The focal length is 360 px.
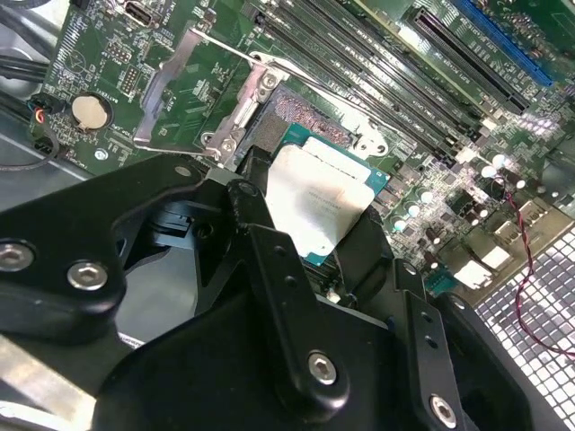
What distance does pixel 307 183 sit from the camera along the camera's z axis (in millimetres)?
142

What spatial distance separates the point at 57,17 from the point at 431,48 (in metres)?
0.21

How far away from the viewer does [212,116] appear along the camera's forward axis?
0.713 feet

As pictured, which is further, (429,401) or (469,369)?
(469,369)

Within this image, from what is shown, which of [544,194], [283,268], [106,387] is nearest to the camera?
[106,387]

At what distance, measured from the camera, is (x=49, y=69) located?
0.20m

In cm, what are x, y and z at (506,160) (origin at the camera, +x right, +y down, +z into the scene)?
(14.6, -3.5, 23.4)

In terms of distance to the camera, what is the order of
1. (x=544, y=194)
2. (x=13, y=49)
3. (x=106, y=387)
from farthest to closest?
(x=544, y=194)
(x=13, y=49)
(x=106, y=387)

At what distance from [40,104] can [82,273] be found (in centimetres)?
18.3

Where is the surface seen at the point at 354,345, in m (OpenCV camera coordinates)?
(0.016, 0.031, 0.084)

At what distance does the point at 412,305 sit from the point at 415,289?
0.053ft

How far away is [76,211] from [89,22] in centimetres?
16.9

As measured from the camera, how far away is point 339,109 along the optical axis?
0.22 metres

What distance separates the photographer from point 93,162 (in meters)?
0.23

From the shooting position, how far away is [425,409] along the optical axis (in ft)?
0.22

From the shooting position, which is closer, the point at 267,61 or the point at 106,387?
the point at 106,387

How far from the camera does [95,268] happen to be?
0.06m

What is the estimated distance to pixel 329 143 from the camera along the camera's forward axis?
0.455 feet

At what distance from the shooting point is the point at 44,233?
0.07 meters

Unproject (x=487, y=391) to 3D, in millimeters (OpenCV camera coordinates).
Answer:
(54, 48, 94)

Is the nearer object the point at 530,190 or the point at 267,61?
the point at 267,61

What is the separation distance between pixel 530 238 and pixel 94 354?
263 mm

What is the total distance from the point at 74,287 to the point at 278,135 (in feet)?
0.58
